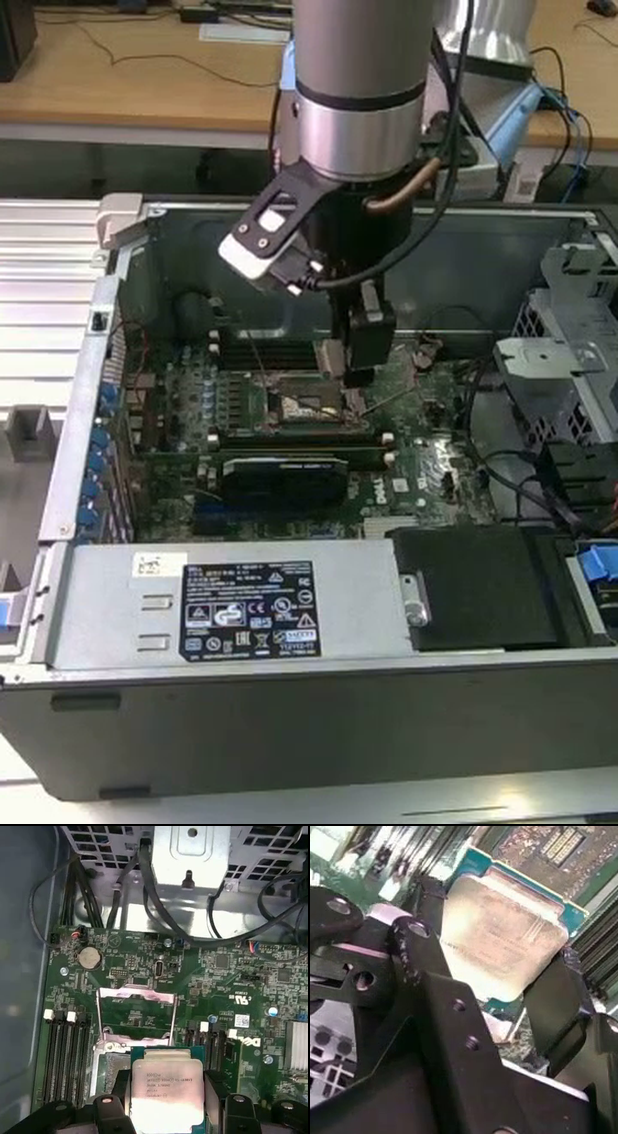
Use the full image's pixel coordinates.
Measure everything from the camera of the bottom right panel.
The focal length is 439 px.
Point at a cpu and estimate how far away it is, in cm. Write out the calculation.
Pixel: (501, 933)
Edges: (444, 903), (547, 962)
Size in pixels = √((547 - 444)² + (962 - 903)²) = 119 px
Real size ≈ 4.1 cm
Depth = focal length × real size / size in pixels = 439 × 4.1 / 119 = 15.1 cm
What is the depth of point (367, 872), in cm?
20.4
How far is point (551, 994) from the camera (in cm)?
14.2
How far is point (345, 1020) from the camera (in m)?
0.300
